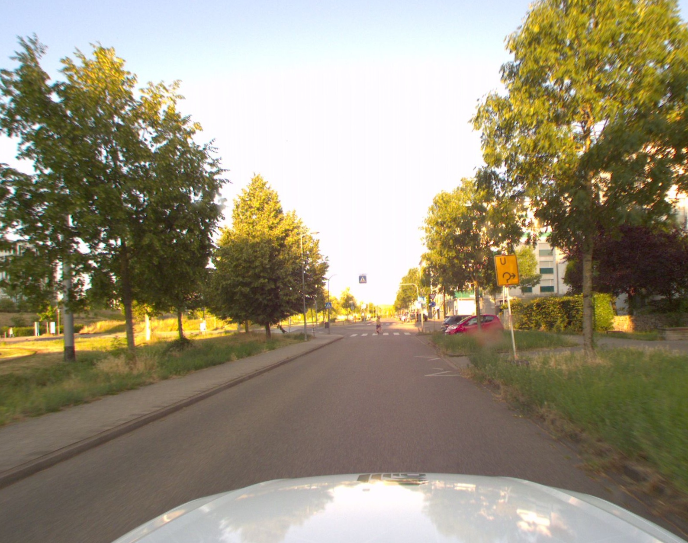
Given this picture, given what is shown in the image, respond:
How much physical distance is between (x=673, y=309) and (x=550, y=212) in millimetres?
18301

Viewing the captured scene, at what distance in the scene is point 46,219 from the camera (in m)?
9.88

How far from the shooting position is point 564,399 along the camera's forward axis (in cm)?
485

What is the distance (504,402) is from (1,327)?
9322 centimetres

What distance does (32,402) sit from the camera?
7.68m

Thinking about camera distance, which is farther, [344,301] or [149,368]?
[344,301]

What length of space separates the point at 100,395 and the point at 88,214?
3.88m

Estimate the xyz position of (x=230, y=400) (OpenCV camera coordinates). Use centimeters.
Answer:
(-219, 253, 830)

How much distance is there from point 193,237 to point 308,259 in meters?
19.9

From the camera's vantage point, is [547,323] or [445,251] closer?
[445,251]

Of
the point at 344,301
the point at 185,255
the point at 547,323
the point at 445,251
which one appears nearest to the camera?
the point at 185,255

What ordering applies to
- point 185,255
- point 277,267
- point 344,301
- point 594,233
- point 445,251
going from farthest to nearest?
point 344,301
point 277,267
point 445,251
point 185,255
point 594,233

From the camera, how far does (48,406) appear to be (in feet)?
24.7

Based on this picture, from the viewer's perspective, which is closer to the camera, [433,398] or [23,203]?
[433,398]

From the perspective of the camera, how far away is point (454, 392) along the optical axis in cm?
782

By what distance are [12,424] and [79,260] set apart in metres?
4.71

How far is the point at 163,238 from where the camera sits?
11589mm

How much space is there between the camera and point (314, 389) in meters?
8.95

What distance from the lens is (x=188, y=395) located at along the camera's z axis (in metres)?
8.62

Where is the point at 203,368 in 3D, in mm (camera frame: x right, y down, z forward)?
(-4215, 2969, 13076)

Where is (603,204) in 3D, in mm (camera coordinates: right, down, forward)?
(6082, -1548, 9405)

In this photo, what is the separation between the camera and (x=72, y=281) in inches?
480

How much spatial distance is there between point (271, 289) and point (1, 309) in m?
83.6
